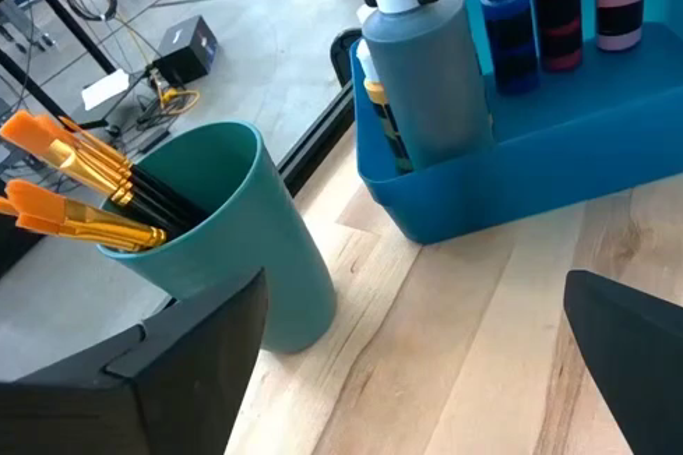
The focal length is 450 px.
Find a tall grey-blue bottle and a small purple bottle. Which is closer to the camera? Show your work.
Tall grey-blue bottle: at (418, 36), depth ~ 19.6 cm
Small purple bottle: at (504, 0), depth ~ 31.4 cm
Compare the depths: 19.6 < 31.4
Closer to the camera: tall grey-blue bottle
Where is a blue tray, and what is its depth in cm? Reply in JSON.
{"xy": [675, 105], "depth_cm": 22.2}
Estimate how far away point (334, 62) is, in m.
0.476
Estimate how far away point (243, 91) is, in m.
2.534
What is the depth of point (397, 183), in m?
0.242
